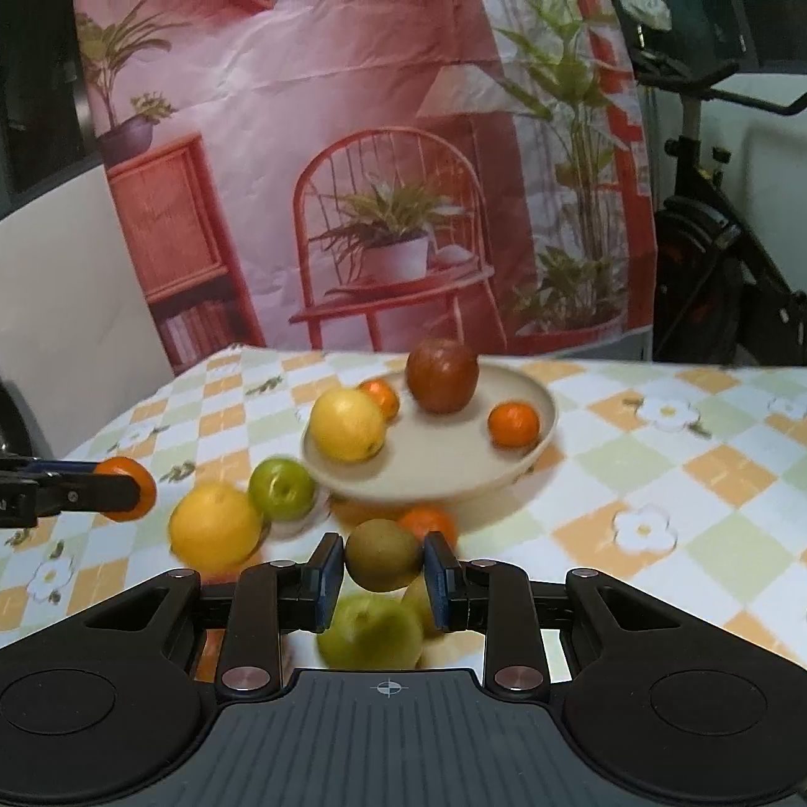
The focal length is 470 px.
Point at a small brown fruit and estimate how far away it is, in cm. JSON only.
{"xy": [441, 368], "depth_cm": 35.8}
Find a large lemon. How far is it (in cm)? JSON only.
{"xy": [213, 527], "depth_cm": 25.6}
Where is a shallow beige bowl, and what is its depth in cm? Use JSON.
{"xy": [434, 458], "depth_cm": 33.9}
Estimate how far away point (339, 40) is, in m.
0.664
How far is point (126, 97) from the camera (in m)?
0.616
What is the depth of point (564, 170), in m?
0.890
